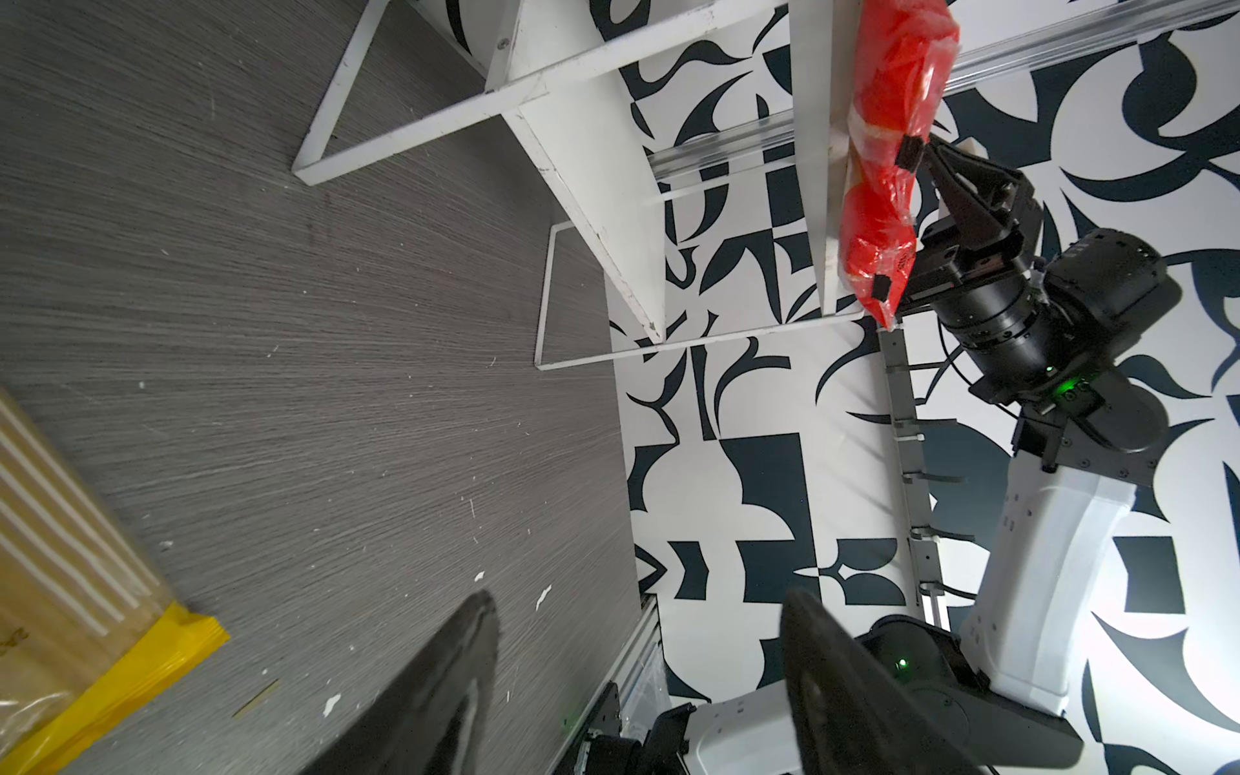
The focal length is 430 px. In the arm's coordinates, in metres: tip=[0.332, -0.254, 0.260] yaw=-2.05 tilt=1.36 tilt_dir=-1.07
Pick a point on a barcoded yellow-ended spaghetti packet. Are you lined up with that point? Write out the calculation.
Barcoded yellow-ended spaghetti packet: pixel (183, 636)
Going straight down, the gripper lands at: (44, 625)
Offset right in the picture ≈ 0.036 m
Offset up in the picture ≈ -0.005 m
Picture right, in the arm's axes = (cos(yaw), sin(yaw)) = (cos(-2.05), sin(-2.05)) = (-0.461, -0.887)
Picture up, in the arm's axes = (-sin(yaw), cos(yaw)) = (0.887, -0.461)
Move = offset right * picture right + offset up * picture up = 0.036 * (-0.461, -0.887) + (-0.005) * (0.887, -0.461) = (-0.021, -0.030) m
Goal = tip + move = (0.332, -0.254) + (-0.021, -0.030) = (0.311, -0.284) m
Distance to move = sqrt((-0.021)^2 + (-0.030)^2) = 0.037 m
Lined up (within 0.02 m)? 0.037 >= 0.02, so no
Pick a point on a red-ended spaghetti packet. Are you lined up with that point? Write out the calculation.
Red-ended spaghetti packet: pixel (906, 33)
Going straight down, the gripper lands at: (44, 625)
Offset right in the picture ≈ 0.022 m
Offset up in the picture ≈ 0.185 m
Picture right, in the arm's axes = (cos(yaw), sin(yaw)) = (cos(-2.05), sin(-2.05)) = (-0.461, -0.887)
Picture up, in the arm's axes = (-sin(yaw), cos(yaw)) = (0.887, -0.461)
Move = offset right * picture right + offset up * picture up = 0.022 * (-0.461, -0.887) + 0.185 * (0.887, -0.461) = (0.154, -0.105) m
Goal = tip + move = (0.332, -0.254) + (0.154, -0.105) = (0.486, -0.359) m
Distance to move = sqrt(0.154^2 + (-0.105)^2) = 0.186 m
Lined up (within 0.02 m)? 0.186 >= 0.02, so no
